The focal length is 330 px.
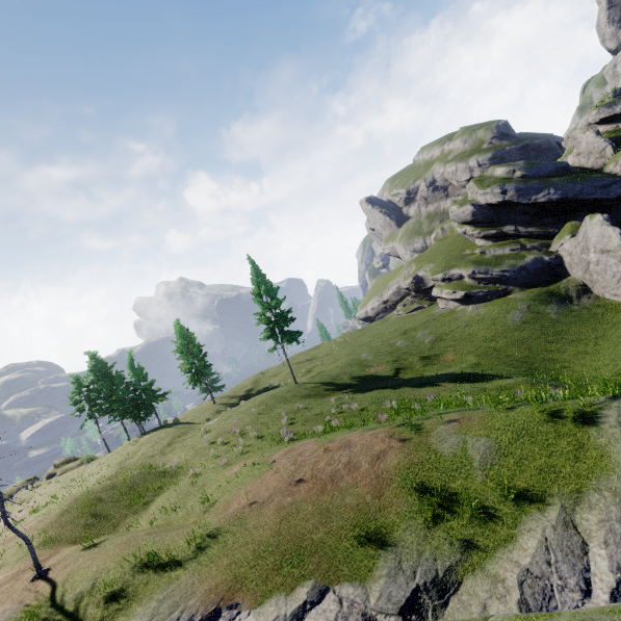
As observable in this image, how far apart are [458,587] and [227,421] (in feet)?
81.6

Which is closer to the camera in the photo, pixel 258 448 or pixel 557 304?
pixel 258 448

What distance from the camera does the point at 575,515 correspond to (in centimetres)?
846

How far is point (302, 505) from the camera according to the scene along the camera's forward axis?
12.5 m

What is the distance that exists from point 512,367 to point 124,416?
43.5 m

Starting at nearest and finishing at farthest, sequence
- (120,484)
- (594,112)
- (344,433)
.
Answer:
(344,433) → (120,484) → (594,112)

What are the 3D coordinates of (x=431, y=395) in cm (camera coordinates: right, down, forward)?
(830, 584, 2315)

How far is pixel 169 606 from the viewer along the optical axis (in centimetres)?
980

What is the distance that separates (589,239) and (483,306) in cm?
1202

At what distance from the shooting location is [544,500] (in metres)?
9.11

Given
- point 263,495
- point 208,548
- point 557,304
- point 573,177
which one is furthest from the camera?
point 573,177

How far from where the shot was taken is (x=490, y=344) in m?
33.5

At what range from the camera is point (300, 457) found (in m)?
15.9

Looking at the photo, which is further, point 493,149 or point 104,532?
point 493,149

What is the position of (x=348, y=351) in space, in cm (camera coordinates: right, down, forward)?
(531, 556, 4632)

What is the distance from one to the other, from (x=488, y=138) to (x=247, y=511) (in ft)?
248

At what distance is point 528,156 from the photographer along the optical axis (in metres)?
60.2

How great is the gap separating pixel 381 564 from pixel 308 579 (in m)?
2.10

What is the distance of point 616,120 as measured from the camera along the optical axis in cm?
4127

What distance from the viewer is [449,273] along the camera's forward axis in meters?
45.2

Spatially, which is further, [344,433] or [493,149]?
[493,149]

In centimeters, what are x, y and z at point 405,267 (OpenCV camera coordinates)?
(1724, -785, 6073)

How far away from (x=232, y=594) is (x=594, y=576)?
8.98 metres
